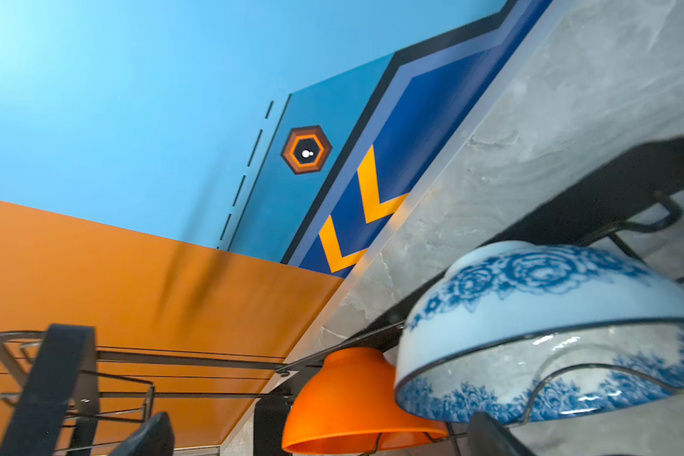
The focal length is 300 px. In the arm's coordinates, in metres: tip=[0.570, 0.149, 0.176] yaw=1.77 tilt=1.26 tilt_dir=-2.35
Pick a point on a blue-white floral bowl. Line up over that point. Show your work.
Blue-white floral bowl: pixel (528, 310)
Where the gripper would land: (547, 417)
Gap right in the picture ≈ 0.049 m (measured parallel to the ground, though from here the point appears left of the landing spot)
Gap up in the picture ≈ 0.030 m
Picture right, in the arm's axes = (cos(yaw), sin(yaw)) = (cos(1.77), sin(1.77)) = (-0.198, 0.980)
Picture up, in the arm's axes = (-sin(yaw), cos(yaw)) = (-0.980, -0.198)
Move = gap right × picture right + gap up × picture up = 0.049 × (-0.198, 0.980) + 0.030 × (-0.980, -0.198) = (-0.039, 0.042) m
Goal = tip + move = (0.570, 0.149) + (-0.039, 0.042) = (0.531, 0.191) m
Distance to move = √((-0.039)² + 0.042²) = 0.057 m
Already lined up (within 0.02 m)? 0.057 ≥ 0.02, so no
